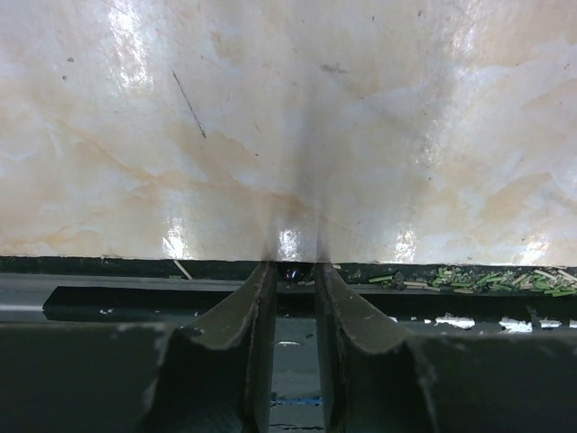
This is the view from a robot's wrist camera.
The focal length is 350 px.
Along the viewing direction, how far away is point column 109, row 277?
6.5 inches.
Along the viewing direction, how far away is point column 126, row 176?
4.5 inches.
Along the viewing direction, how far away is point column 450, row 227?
4.9 inches.
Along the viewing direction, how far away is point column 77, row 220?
4.9 inches.
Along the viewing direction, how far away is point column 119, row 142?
4.2 inches.
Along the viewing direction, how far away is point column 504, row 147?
4.2 inches.
